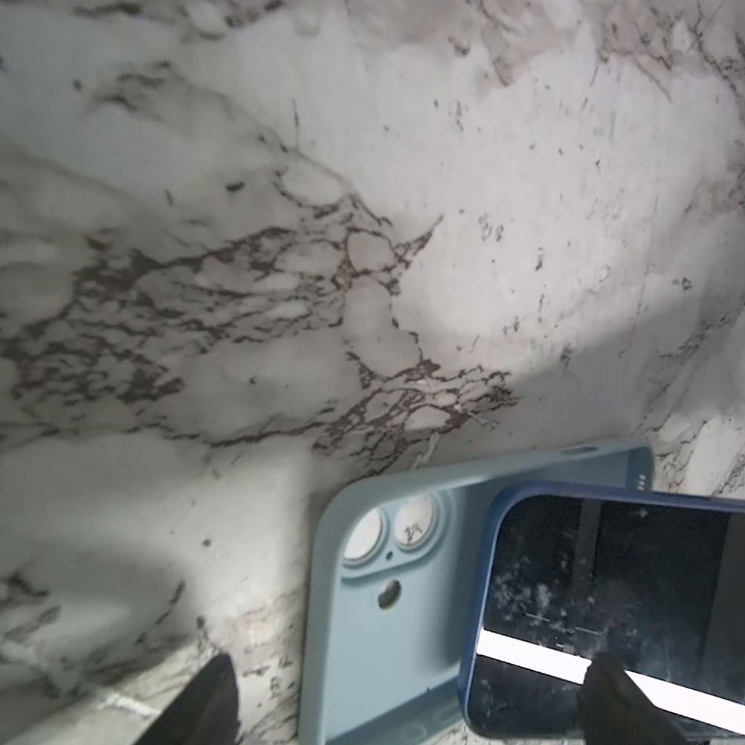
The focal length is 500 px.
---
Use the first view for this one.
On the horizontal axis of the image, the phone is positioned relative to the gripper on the right.
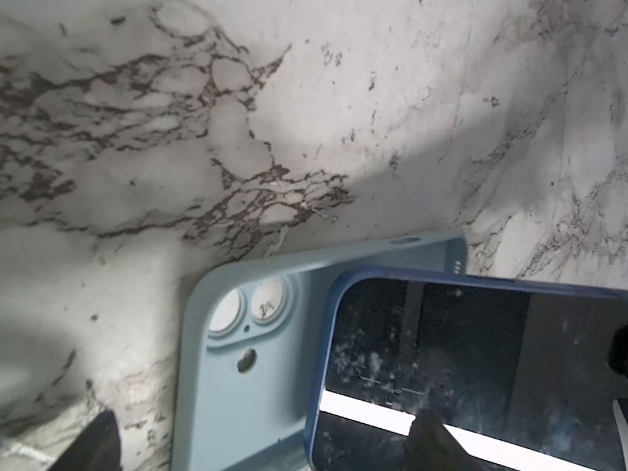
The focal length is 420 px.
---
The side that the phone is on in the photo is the right.
